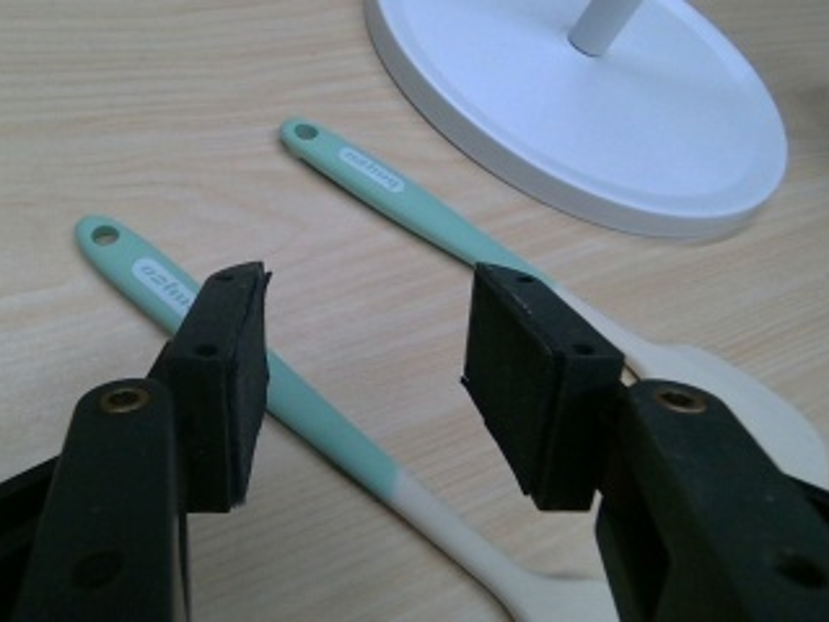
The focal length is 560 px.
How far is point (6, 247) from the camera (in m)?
0.15
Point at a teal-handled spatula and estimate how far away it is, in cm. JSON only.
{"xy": [356, 169], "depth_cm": 18.5}
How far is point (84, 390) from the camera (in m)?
0.14
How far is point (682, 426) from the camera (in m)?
0.07
